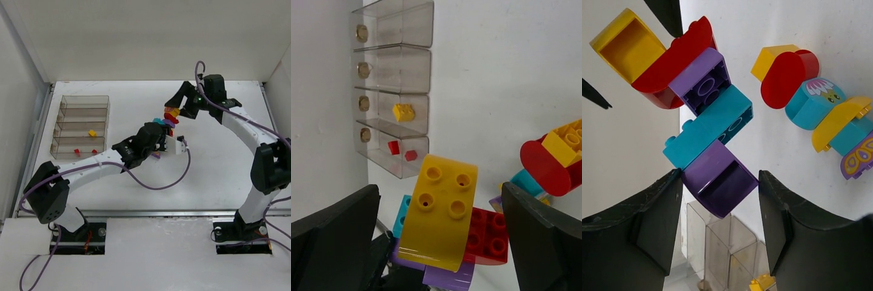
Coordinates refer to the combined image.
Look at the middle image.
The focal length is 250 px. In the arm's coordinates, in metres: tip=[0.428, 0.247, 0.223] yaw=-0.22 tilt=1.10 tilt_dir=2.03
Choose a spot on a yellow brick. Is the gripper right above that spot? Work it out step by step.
Yellow brick: pixel (438, 211)
Spot straight below the gripper: (554, 165)
Offset right in the image ≈ 0.019 m (measured parallel to the ground, though from here the point appears left of the landing spot)
Offset up in the image ≈ -0.006 m
Image right, in the arm's axes = (cos(yaw), sin(yaw)) = (cos(-0.22), sin(-0.22)) = (0.976, -0.218)
Image up, in the arm's axes = (-sin(yaw), cos(yaw)) = (0.218, 0.976)
Move = offset right · image right + offset up · image up = 0.019 · (0.976, -0.218) + (-0.006) · (0.218, 0.976) = (0.017, -0.010) m
Target = tip + move = (0.428, 0.247) + (0.017, -0.010) = (0.445, 0.237) m
Distance to move = √(0.017² + (-0.010)²) = 0.01972 m
Lined up (within 0.02 m)? 0.01972 < 0.02, so yes
